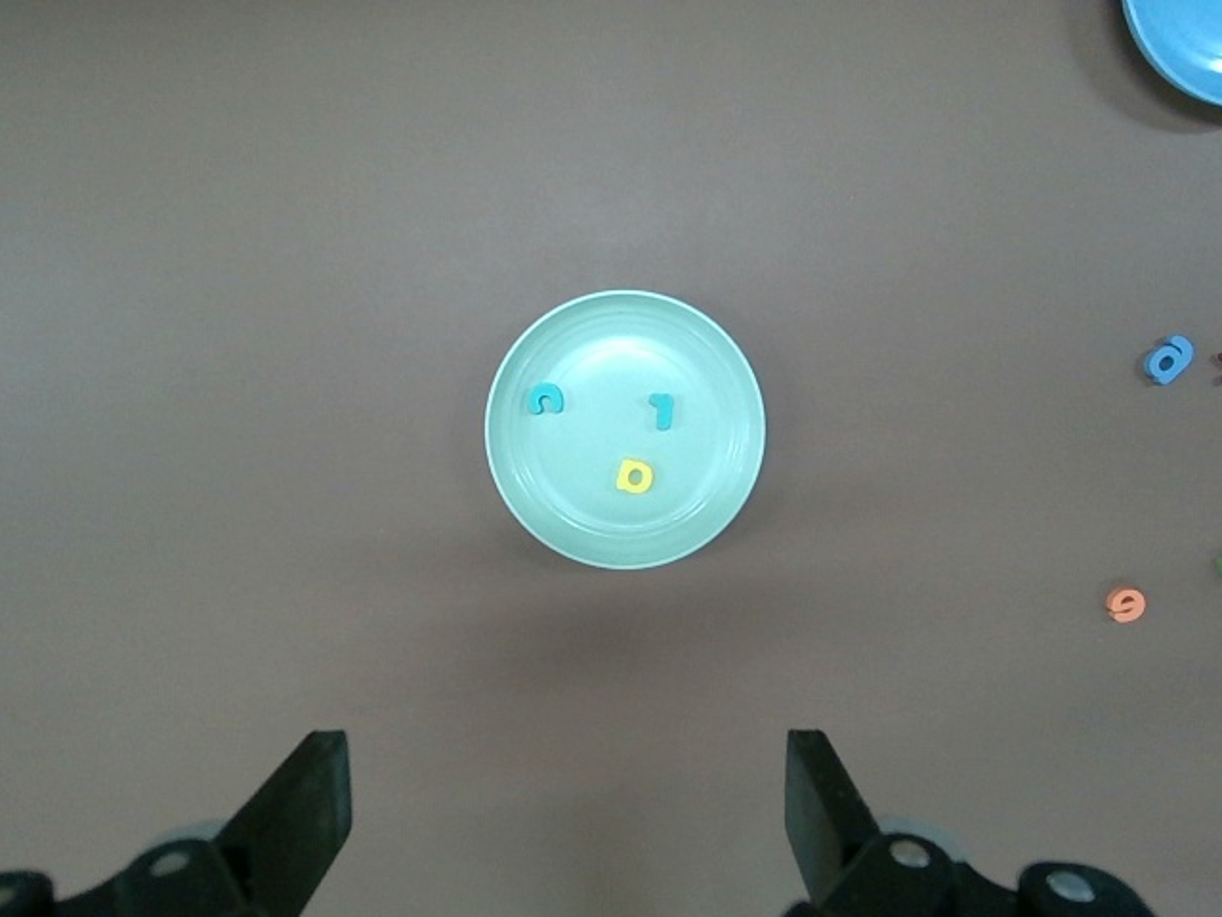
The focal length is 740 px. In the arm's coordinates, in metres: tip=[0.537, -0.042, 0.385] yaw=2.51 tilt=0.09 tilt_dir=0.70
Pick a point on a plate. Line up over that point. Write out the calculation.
Plate: at (625, 405)
Spot straight below the gripper: (613, 460)
Gap right in the image ≈ 0.008 m
Gap up in the image ≈ 0.040 m
Image right, in the arm's axes = (cos(yaw), sin(yaw)) = (cos(2.51), sin(2.51)) = (-0.807, 0.590)
Image up, in the arm's axes = (-sin(yaw), cos(yaw)) = (-0.590, -0.807)
Move = gap right · image right + gap up · image up = 0.008 · (-0.807, 0.590) + 0.040 · (-0.590, -0.807) = (-0.030, -0.028) m
Target = tip + move = (0.537, -0.042) + (-0.030, -0.028) = (0.507, -0.070) m
Distance to move = √((-0.030)² + (-0.028)²) = 0.041 m
Lined up already (within 0.02 m)? 0.041 ≥ 0.02, so no
